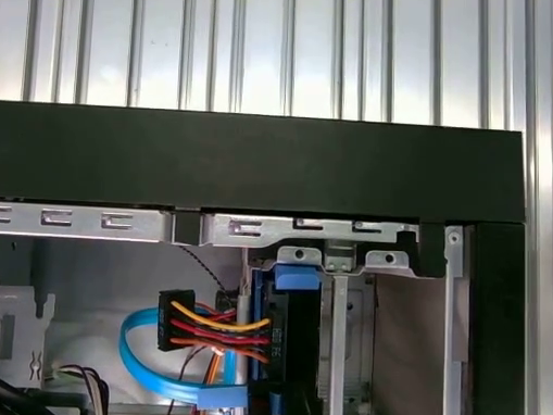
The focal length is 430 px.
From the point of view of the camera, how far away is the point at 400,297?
0.25 metres

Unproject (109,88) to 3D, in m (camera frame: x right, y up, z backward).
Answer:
(-0.130, 0.092, -0.328)

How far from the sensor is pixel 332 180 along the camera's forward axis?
15.7 centimetres

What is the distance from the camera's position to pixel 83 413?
29.3 cm

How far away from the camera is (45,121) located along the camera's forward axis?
0.492ft

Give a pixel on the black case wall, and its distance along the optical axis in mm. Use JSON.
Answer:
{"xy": [229, 161], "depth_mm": 155}

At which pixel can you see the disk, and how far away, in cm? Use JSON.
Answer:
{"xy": [296, 331], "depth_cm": 17.1}

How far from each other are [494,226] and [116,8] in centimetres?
31.5

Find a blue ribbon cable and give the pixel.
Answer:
[149, 373]

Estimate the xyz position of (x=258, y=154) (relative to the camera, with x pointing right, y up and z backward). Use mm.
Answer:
(-7, 19, -156)

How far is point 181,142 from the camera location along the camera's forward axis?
0.15m

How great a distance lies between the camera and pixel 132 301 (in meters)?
0.31

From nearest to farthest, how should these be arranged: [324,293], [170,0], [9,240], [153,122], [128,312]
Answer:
1. [153,122]
2. [324,293]
3. [9,240]
4. [128,312]
5. [170,0]

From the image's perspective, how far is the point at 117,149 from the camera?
0.15 metres

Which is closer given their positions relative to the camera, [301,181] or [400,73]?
[301,181]

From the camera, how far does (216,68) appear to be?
338mm

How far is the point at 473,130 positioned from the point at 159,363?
259 millimetres

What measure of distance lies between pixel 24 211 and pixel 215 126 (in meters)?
0.07

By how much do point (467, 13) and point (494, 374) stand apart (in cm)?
31.2

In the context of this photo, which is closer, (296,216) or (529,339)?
(296,216)
